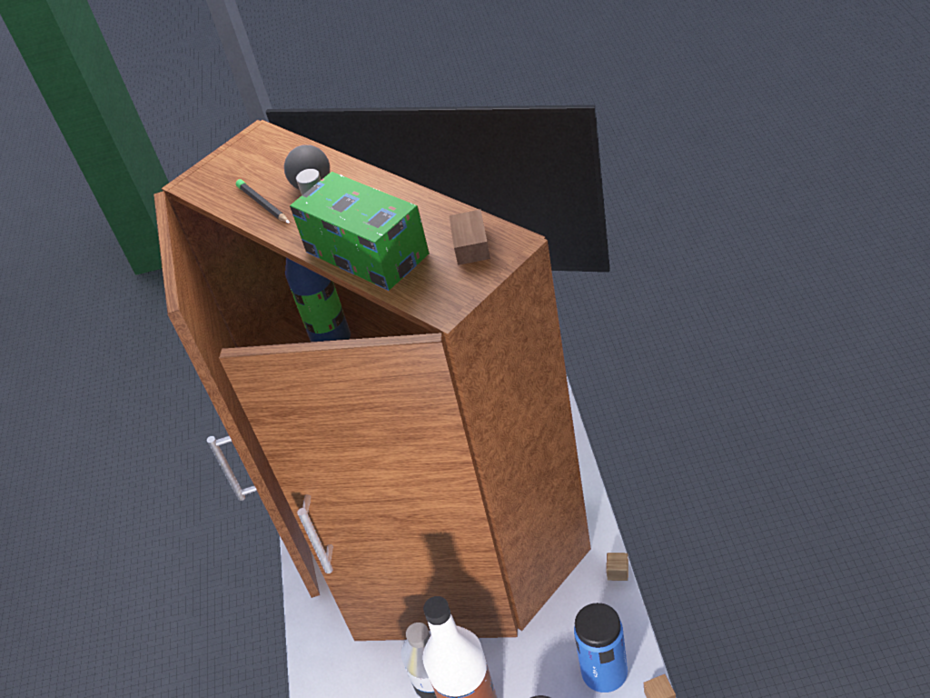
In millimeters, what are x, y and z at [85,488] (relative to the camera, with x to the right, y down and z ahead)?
(-1051, 386, 2955)

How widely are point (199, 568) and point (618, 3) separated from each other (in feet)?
9.287

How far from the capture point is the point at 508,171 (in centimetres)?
176.5

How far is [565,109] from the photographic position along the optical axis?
165.2 centimetres

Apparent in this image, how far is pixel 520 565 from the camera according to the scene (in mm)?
1467

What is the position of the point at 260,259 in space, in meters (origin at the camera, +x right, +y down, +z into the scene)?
(-0.299, -0.131, 1.555)

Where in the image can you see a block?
[469,237]

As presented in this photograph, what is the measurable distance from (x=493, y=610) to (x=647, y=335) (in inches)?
64.34

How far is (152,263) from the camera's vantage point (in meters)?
3.555

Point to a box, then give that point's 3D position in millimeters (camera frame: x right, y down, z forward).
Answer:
(361, 230), at (-112, -127, 1144)

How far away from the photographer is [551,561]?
1539 mm

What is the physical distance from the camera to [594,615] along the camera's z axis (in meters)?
1.398

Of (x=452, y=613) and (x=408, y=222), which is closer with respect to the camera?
(x=408, y=222)

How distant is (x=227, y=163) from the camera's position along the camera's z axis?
1405 mm

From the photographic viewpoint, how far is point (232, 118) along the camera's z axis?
417.1 cm

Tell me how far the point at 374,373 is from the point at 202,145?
10.367 ft

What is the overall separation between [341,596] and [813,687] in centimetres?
122.2

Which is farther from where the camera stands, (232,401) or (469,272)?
(232,401)

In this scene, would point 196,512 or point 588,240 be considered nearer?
point 588,240
